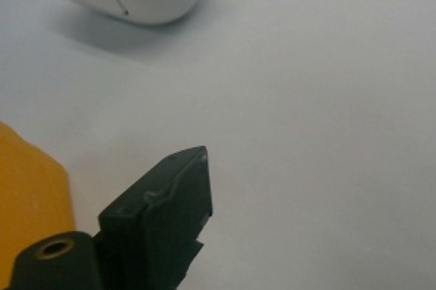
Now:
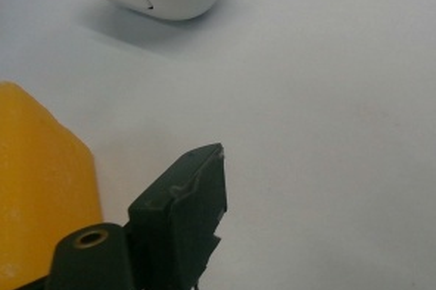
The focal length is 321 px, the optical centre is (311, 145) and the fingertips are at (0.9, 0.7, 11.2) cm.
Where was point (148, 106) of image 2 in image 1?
[126, 117]
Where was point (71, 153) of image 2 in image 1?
[38, 173]
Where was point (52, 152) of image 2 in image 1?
[12, 173]
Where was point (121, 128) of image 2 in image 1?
[97, 142]
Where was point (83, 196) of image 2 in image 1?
[52, 218]
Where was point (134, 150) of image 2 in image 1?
[112, 165]
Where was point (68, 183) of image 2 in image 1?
[33, 206]
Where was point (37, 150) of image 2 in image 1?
out of view
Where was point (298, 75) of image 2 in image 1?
[286, 78]
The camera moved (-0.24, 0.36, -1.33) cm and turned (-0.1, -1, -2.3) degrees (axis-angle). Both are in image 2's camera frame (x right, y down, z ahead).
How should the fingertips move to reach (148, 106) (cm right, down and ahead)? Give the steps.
In image 1: (126, 117)
Lens distortion: small
Without the rotation = (126, 117) rotated by (0.1, 1, 2.3) degrees = (135, 109)
Disparity in x = 135 − 148 = -13 px
Pixels from centre = 135 − 311 = -176 px
Depth = (focal length × move right − pixels from centre × move ahead) / disparity = (321 × (-0.24) − (-176) × (-1.33)) / (-13) = (-77.04 − 234.08) / (-13) = -311.12 / (-13) = 23.9 cm
Right of the camera ≈ -12.3 cm
Down from the camera ≈ -2.9 cm
Offset = (right, down, depth) − fingertips = (-12.3, -2.9, 23.9) − (0.9, 0.7, 11.2) = (-13.2, -3.6, 12.7) cm
Between the fingers? no
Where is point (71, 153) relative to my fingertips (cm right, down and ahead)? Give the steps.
In image 1: (38, 173)
Lens distortion: small
Without the rotation = (38, 173) rotated by (0.1, 1, 2.3) degrees = (47, 161)
Disparity in x = 47 − 71 = -24 px
Pixels from centre = 47 − 311 = -264 px
Depth = (focal length × move right − pixels from centre × move ahead) / disparity = (321 × (-0.24) − (-264) × (-1.33)) / (-24) = (-77.04 − 351.12) / (-24) = -428.16 / (-24) = 17.8 cm
Right of the camera ≈ -13.5 cm
Down from the camera ≈ 0.5 cm
Offset = (right, down, depth) − fingertips = (-13.5, 0.5, 17.8) − (0.9, 0.7, 11.2) = (-14.4, -0.2, 6.6) cm
Between the fingers? no
